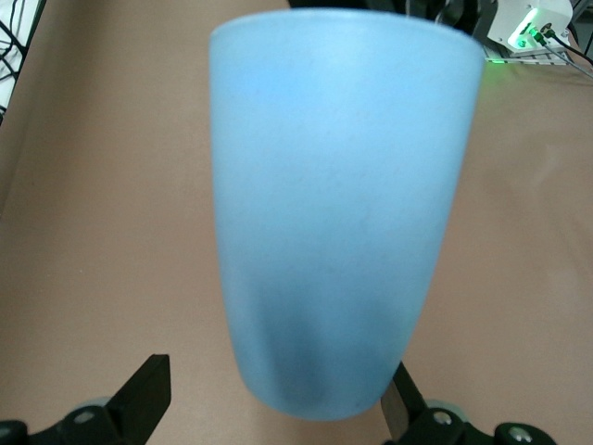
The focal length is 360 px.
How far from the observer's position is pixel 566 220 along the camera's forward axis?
621mm

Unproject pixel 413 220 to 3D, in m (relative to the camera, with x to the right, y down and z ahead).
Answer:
(0.029, -0.002, 0.091)

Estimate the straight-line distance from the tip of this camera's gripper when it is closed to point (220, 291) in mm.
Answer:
350

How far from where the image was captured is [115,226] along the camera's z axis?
52.2 cm

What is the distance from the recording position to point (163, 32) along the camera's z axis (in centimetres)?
72.4

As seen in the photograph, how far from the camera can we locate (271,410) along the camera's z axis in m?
0.44

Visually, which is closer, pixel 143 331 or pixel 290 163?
pixel 290 163

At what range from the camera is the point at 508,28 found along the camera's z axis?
2.680 feet

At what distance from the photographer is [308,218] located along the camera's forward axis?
8.9cm

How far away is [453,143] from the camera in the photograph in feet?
0.29

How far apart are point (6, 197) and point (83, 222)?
120 millimetres

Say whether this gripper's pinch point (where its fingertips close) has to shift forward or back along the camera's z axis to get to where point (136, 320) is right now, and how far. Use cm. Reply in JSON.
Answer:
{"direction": "forward", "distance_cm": 30.4}

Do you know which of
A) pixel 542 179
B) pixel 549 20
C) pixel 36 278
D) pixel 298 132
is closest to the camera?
pixel 298 132

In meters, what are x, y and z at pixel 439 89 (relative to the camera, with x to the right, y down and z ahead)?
(0.032, -0.031, 0.081)

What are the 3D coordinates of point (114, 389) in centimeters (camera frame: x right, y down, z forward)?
(-22.3, 19.7, 42.9)

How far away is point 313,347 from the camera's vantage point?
10.6 centimetres

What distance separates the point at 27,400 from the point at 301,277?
486 mm

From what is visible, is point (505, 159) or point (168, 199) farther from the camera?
point (505, 159)

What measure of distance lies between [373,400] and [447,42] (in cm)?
11.1

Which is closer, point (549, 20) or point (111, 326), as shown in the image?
point (111, 326)

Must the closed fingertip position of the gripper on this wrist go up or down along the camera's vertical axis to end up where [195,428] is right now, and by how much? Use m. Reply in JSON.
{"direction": "down", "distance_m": 0.176}

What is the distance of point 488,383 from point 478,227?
243 mm

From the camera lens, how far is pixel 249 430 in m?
0.42

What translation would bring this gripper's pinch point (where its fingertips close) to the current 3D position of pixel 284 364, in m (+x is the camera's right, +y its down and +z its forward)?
(0.006, -0.019, -0.052)

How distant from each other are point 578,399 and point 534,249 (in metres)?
0.22

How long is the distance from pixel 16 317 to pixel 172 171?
28.6 centimetres

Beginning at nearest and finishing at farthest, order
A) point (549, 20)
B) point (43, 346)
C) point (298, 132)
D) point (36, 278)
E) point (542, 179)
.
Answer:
point (298, 132), point (43, 346), point (36, 278), point (542, 179), point (549, 20)
